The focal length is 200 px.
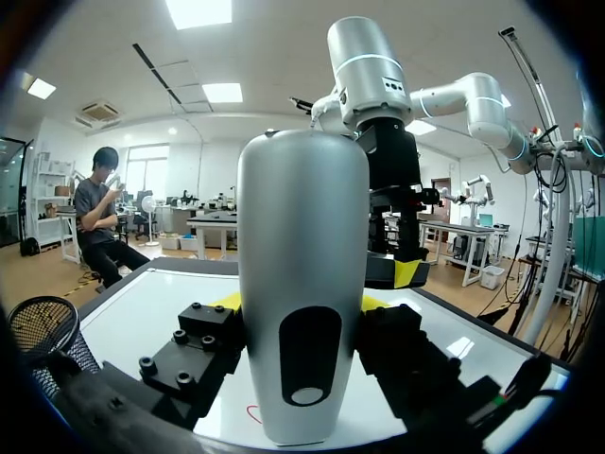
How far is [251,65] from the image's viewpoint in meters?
1.872

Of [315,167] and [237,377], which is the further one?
[237,377]

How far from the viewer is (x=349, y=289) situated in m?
0.074

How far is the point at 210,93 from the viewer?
7.839ft

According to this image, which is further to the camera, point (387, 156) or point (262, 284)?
point (387, 156)

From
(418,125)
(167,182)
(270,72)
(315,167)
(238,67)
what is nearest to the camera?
(315,167)

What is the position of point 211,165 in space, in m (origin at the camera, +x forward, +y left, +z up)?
(4.584, 2.319, 1.434)

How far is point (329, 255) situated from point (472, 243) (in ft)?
9.338

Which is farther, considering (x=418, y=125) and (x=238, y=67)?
(x=418, y=125)

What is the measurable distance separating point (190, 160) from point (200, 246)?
4.082 meters

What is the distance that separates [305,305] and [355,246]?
0.095 ft

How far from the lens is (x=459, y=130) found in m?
2.804

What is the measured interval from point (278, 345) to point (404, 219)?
0.165 meters

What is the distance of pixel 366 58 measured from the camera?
0.167 m

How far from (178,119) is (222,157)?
1698mm

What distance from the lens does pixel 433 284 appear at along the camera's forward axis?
2.142 metres

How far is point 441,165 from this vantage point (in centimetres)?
497.3

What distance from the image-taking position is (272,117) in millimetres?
3451

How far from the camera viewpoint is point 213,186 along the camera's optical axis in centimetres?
464.9

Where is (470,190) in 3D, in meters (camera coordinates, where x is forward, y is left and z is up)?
(2.262, -2.604, 0.476)

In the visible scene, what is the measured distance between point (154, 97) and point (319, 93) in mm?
2732

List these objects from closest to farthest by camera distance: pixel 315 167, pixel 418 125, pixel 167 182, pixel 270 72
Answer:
pixel 315 167 < pixel 270 72 < pixel 418 125 < pixel 167 182

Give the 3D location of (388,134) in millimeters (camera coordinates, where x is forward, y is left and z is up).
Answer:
(183, -91, 91)
